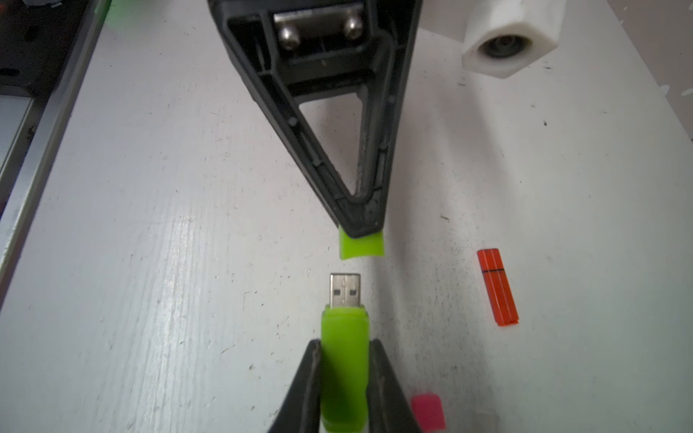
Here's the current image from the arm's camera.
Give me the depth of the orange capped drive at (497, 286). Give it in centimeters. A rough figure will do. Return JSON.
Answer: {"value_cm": 19}
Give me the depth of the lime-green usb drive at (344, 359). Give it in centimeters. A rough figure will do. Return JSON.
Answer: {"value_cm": 9}
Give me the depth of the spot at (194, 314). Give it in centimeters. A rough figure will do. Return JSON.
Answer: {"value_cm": 15}
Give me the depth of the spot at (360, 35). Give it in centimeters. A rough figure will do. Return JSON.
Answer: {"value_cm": 8}
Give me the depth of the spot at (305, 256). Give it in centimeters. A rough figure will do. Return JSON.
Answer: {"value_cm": 18}
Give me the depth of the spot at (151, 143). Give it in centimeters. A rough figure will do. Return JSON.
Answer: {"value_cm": 18}
